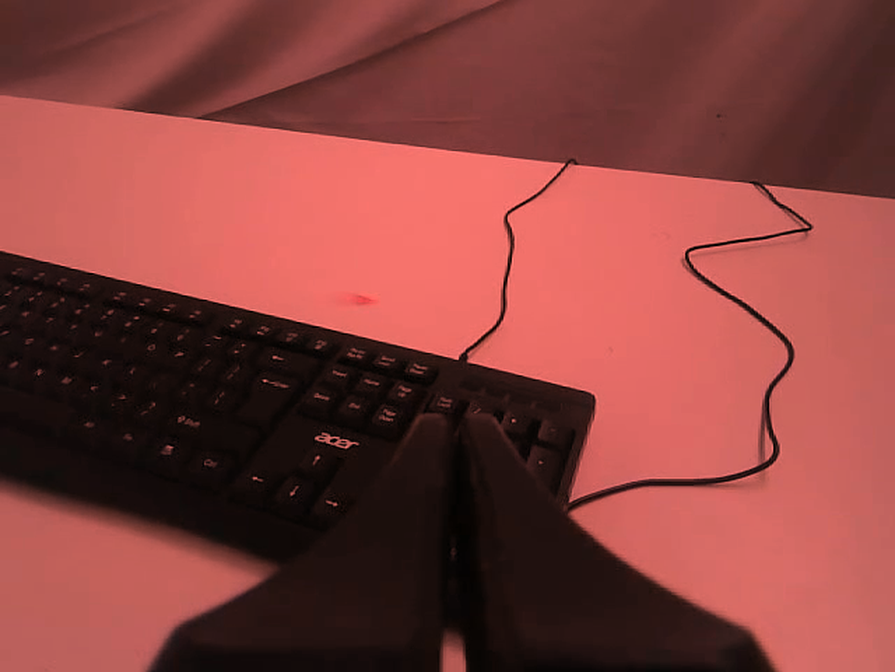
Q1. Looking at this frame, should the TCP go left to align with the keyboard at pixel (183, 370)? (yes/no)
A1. Yes.

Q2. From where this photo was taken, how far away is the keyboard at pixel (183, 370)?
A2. 37.6 centimetres.

